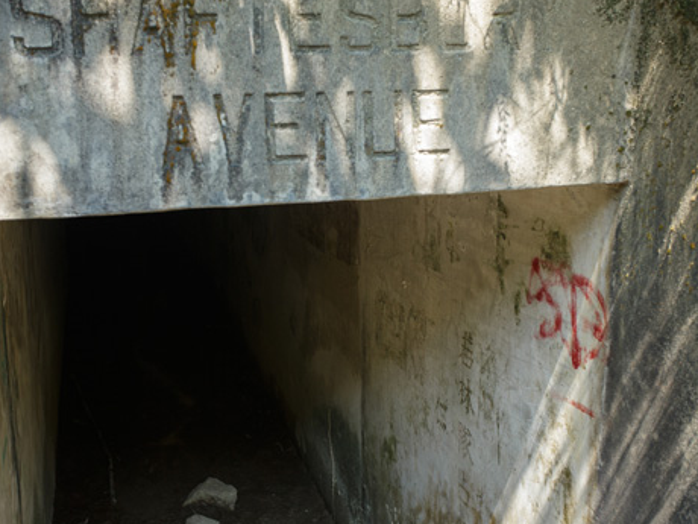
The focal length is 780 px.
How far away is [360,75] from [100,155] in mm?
797

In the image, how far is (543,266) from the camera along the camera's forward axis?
317cm

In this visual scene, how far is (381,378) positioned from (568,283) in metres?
2.18

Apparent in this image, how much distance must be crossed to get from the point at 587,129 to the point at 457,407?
185 cm

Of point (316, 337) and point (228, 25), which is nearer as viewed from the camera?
point (228, 25)

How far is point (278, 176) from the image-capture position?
2296 mm

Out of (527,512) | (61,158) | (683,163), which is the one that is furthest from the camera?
(527,512)

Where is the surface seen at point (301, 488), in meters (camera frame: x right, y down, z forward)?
(-0.38, 1.81, 6.22)

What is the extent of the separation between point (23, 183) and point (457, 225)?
2351mm

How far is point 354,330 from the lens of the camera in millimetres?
5401

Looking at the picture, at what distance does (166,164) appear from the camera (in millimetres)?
2168

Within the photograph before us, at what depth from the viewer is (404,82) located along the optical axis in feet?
7.85

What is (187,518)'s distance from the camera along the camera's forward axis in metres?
5.68

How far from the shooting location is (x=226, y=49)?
218 cm

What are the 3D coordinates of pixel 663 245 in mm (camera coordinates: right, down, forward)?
(1057, -56, 2652)

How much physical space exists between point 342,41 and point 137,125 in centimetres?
65

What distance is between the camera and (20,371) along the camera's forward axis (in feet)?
13.4

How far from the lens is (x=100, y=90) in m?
2.08

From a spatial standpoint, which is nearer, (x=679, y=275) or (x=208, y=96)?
(x=208, y=96)

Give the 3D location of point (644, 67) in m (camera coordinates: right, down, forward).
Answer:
(0.97, -0.64, 2.60)

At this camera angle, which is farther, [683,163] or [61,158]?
[683,163]

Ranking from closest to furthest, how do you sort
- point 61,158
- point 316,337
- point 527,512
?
point 61,158 → point 527,512 → point 316,337

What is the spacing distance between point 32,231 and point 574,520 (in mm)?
4307
